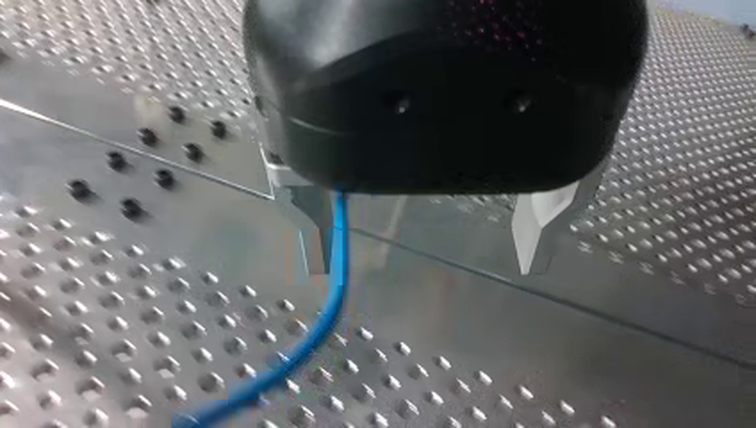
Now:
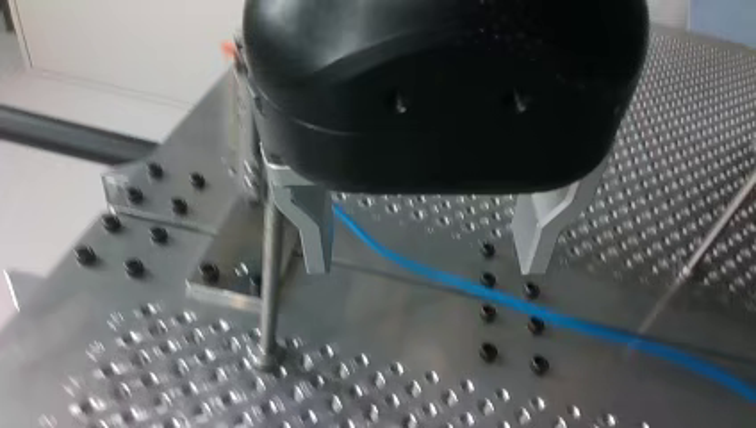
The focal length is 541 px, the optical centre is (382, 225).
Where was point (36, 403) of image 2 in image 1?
out of view
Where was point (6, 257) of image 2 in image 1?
out of view
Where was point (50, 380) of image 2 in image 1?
out of view
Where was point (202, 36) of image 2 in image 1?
out of view
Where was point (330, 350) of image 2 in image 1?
out of view
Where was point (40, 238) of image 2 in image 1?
out of view
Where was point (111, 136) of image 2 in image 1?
out of view
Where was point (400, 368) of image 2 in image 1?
out of view
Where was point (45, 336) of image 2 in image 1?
out of view
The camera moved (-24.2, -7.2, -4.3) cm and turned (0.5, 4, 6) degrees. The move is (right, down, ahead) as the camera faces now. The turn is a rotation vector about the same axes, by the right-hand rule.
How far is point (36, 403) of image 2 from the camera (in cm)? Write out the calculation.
Match in image 1: out of view, so can't triangulate
Estimated depth ≈ 25.1 cm
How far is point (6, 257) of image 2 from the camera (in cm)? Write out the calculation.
Match in image 1: out of view, so can't triangulate
Estimated depth ≈ 122.0 cm
